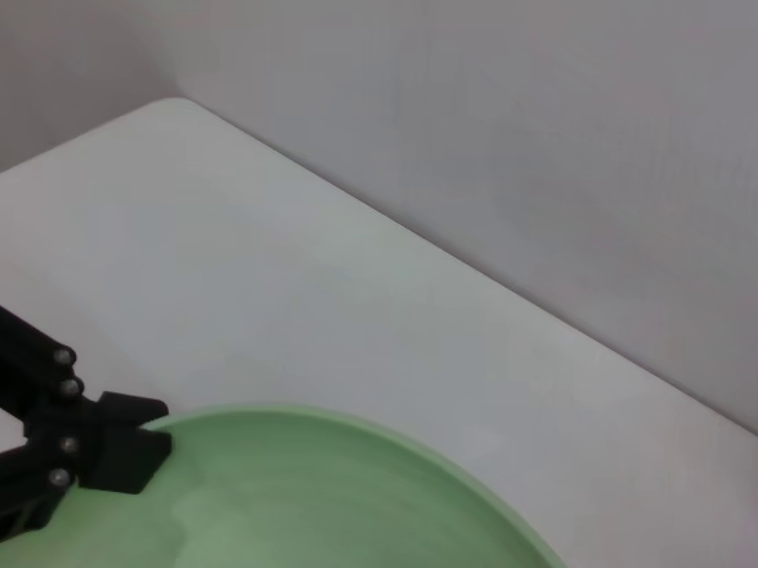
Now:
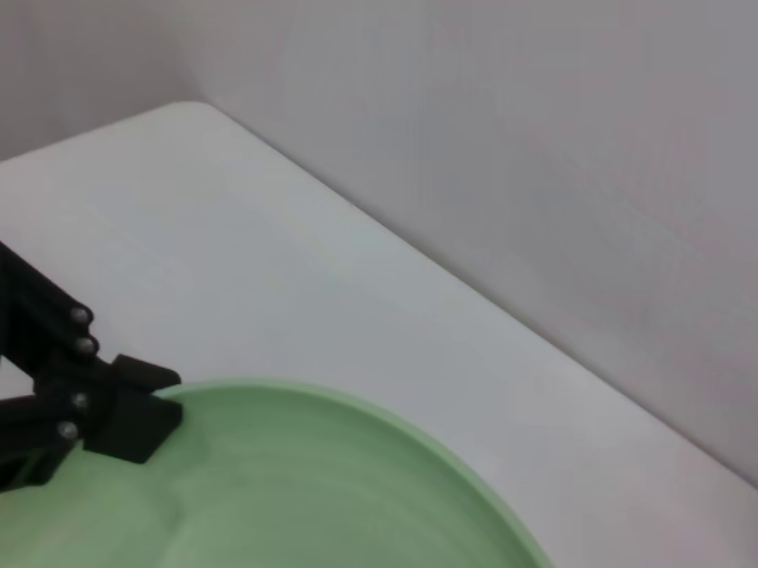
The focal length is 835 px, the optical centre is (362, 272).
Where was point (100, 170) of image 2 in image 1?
[86, 182]
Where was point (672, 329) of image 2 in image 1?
[663, 291]
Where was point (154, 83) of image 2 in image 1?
[131, 87]
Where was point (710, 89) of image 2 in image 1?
[676, 54]
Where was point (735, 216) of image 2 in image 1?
[712, 177]
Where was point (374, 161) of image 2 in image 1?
[355, 148]
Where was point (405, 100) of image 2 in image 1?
[379, 86]
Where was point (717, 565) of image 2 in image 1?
[725, 519]
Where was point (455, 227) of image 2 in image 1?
[442, 207]
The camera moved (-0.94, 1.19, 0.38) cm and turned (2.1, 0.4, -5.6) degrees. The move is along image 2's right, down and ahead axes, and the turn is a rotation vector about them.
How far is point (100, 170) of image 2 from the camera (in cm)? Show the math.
In image 1: (86, 182)
Lens distortion: small
Without the rotation = (86, 182) rotated by (-2.1, -0.4, 5.6) degrees = (89, 186)
Shift in y = 186 - 170 = 16 px
Pixels from centre = 186 - 272 = -86 px
Depth = (focal length × move down - pixels from centre × move ahead) / shift = (835 × 1.19 - (-86) × 0.38) / 16 = (993.65 - (-32.68)) / 16 = 1026.33 / 16 = 64.1 cm
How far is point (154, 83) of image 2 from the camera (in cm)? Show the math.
In image 1: (131, 87)
Lens distortion: small
Without the rotation = (131, 87) rotated by (-2.1, -0.4, 5.6) degrees = (144, 97)
Shift in y = 97 - 83 = 14 px
Pixels from centre = 97 - 272 = -175 px
Depth = (focal length × move down - pixels from centre × move ahead) / shift = (835 × 1.19 - (-175) × 0.38) / 14 = (993.65 - (-66.5)) / 14 = 1060.15 / 14 = 75.7 cm
